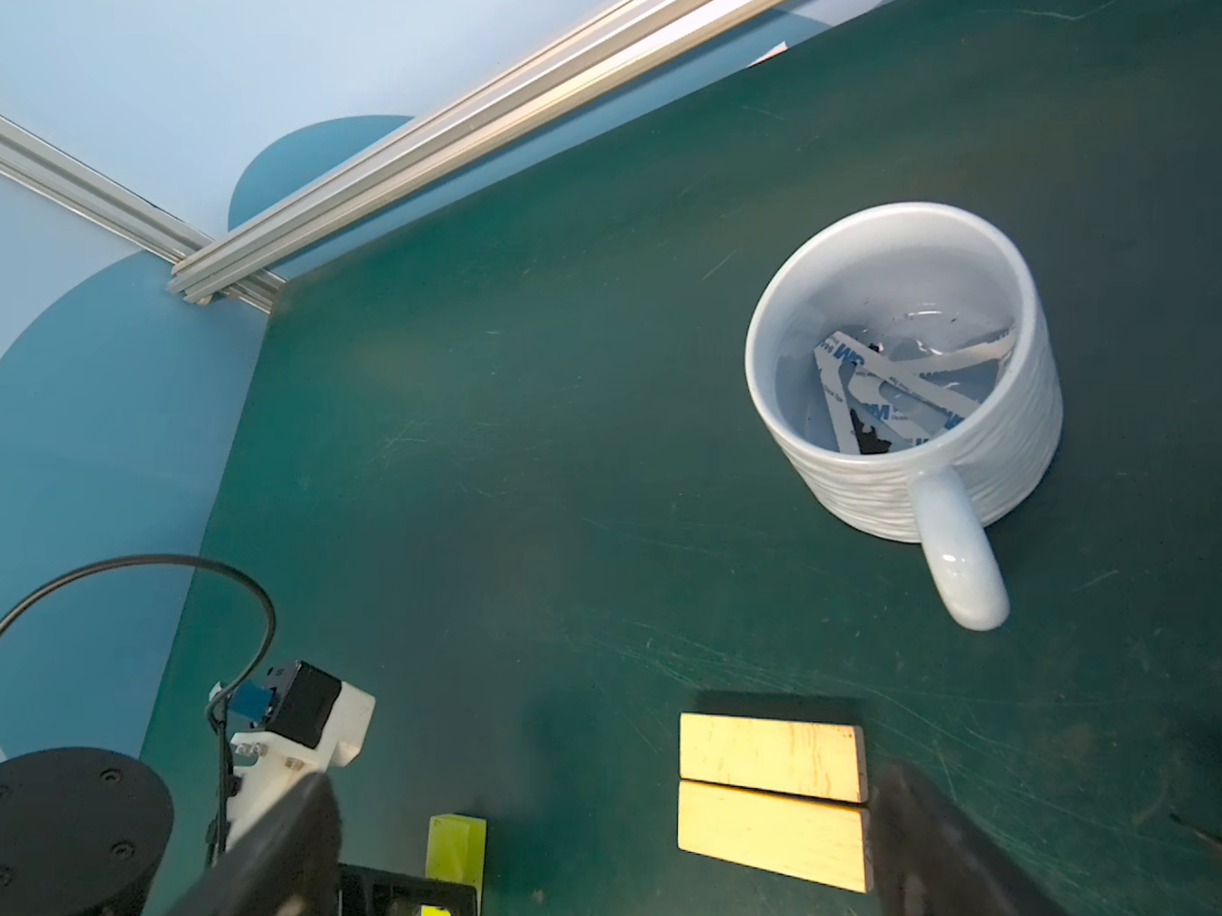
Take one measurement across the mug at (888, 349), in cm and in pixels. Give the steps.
Actual size ~ 11.7 cm
Edges: (786, 260), (1039, 479)
Size in pixels = sqrt((1039 - 786)**2 + (479 - 260)**2) = 335 px
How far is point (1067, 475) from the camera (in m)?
0.234
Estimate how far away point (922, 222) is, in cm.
21.3
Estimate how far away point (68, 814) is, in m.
0.176
